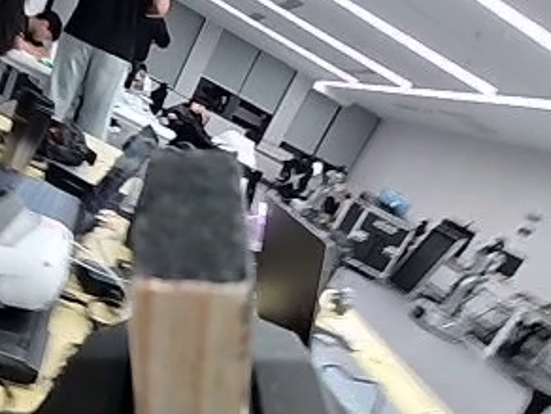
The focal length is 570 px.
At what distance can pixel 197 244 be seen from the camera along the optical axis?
0.060m

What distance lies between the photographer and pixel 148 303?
5.5 cm

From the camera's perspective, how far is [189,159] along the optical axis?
7.7 centimetres

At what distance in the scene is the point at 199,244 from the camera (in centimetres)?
6.0

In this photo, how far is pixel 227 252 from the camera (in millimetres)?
60

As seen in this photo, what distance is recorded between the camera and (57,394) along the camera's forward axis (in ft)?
0.215

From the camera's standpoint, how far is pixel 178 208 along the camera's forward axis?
0.066 metres

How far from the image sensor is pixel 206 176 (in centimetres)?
7.3

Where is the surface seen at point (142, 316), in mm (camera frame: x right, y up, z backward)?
(-13, -11, -56)

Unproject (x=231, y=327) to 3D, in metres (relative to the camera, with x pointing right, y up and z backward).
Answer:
(-0.004, -0.012, -0.057)

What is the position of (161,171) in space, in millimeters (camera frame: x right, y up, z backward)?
(-15, 5, -74)

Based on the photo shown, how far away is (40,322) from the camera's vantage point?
60.6cm
